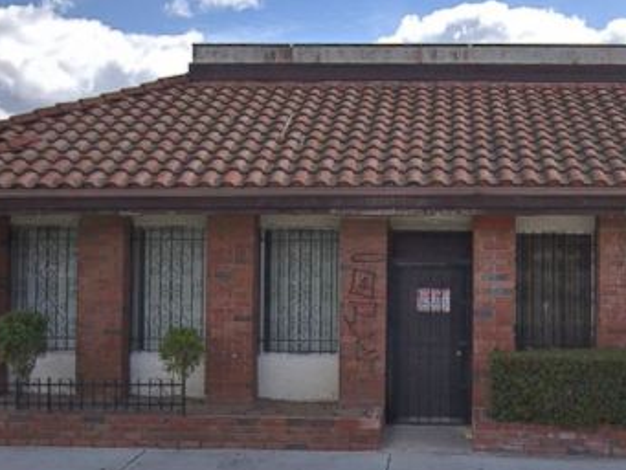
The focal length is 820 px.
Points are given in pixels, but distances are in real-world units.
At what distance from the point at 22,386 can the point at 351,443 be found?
3606 mm

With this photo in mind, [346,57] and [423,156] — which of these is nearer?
[423,156]

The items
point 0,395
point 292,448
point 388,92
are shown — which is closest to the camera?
point 292,448

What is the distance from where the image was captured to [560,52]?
12264mm

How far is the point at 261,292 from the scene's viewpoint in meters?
9.63

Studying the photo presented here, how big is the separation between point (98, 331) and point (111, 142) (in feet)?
7.37

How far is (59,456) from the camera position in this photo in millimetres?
8306

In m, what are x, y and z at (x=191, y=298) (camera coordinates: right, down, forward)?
(-1.34, 0.75, 9.94)

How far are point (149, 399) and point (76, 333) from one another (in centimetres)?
123

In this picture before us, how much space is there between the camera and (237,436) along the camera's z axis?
27.1 feet

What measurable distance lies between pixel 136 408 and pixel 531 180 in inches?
185

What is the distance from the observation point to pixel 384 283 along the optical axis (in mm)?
8840

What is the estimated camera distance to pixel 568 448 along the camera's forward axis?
7.66 meters

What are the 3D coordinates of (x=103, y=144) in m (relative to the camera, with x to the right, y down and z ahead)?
(-2.35, -1.05, 10.17)

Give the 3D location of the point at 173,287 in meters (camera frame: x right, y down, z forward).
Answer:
(-1.55, 0.62, 10.00)

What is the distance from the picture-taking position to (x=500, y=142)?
9.51 metres

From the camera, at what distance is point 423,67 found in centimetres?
1237

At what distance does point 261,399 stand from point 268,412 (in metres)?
0.92

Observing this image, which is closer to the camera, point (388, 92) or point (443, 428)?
point (443, 428)

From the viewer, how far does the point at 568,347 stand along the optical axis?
883cm

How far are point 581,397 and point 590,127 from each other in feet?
12.6

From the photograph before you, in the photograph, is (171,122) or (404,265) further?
(171,122)

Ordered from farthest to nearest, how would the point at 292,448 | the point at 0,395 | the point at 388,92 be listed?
the point at 388,92 → the point at 0,395 → the point at 292,448
